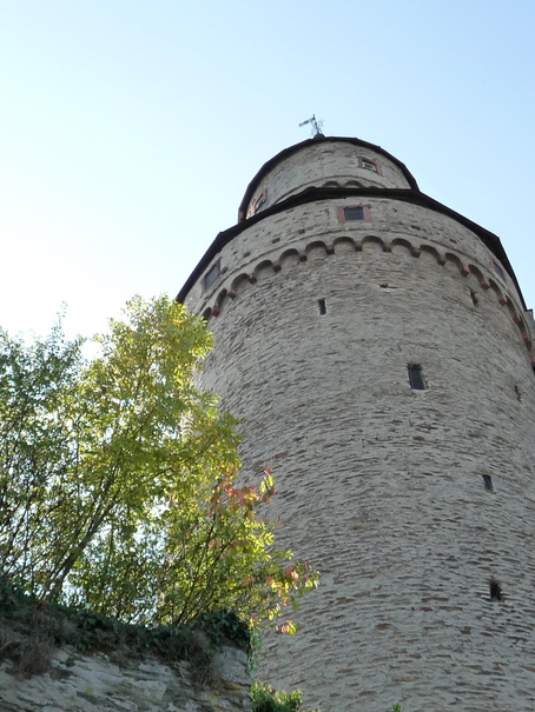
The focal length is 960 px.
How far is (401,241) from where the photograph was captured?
1644cm

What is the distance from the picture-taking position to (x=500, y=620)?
416 inches

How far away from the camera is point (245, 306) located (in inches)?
638

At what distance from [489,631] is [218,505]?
3981mm

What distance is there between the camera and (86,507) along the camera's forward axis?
7.27m

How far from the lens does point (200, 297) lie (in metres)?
17.7

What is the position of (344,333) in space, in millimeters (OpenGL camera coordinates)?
(1142, 321, -14409)

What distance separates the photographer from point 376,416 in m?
12.9

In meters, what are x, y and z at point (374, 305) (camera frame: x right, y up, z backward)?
(1.63, 0.76, -14.95)

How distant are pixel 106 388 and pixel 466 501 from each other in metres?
5.59

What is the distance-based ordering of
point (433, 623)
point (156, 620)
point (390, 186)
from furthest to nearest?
1. point (390, 186)
2. point (433, 623)
3. point (156, 620)

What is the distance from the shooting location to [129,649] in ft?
19.6

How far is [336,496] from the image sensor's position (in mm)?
11956

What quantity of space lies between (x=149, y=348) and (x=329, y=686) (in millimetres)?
4152

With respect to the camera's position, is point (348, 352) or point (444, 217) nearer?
point (348, 352)

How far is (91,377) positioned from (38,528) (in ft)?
5.10

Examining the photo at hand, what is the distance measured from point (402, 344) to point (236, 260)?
14.2ft

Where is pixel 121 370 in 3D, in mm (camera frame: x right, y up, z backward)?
(-1277, -127, -8481)

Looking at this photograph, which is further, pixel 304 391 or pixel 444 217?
pixel 444 217

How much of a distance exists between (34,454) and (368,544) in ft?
17.4

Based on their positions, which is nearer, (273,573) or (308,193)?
(273,573)

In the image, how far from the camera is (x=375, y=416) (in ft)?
42.3

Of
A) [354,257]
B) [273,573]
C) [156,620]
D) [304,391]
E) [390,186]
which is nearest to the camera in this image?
[156,620]
